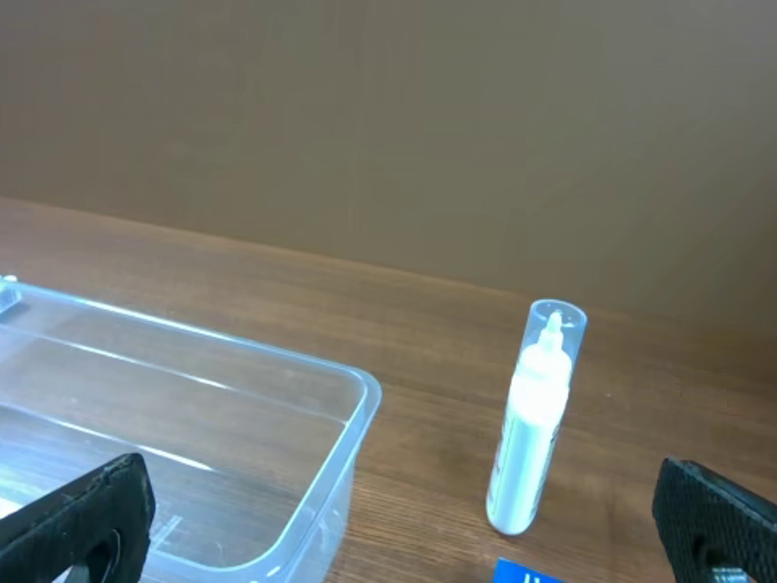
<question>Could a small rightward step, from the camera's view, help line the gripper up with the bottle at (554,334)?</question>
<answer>yes</answer>
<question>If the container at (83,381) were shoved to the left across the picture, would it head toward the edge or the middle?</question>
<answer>the edge</answer>
